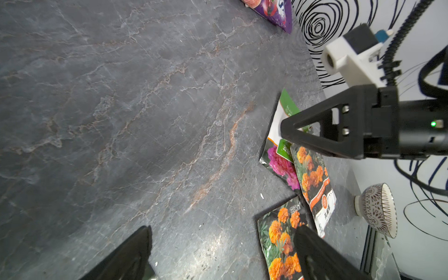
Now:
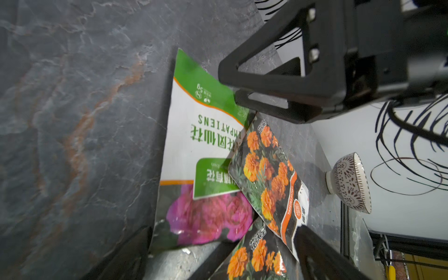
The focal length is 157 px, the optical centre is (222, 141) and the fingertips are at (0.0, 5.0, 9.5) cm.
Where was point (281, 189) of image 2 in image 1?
[316, 181]
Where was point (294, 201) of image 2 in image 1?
[323, 195]
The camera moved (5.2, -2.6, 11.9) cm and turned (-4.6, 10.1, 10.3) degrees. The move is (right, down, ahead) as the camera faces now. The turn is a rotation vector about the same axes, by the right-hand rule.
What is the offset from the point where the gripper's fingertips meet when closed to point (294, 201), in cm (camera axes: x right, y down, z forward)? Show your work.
Same point in image 1: (323, 195)
Lens distortion: small, but non-square pixels can throw off triangulation
Estimated depth ≈ 21.4 cm
Right of the camera ≈ 9.9 cm
Down from the camera ≈ 7.7 cm
From the fingertips = (right, down, depth) - fingertips = (9.9, 7.7, 21.4) - (0.0, 5.0, 9.5) = (9.9, 2.7, 11.9) cm
Between the fingers? no
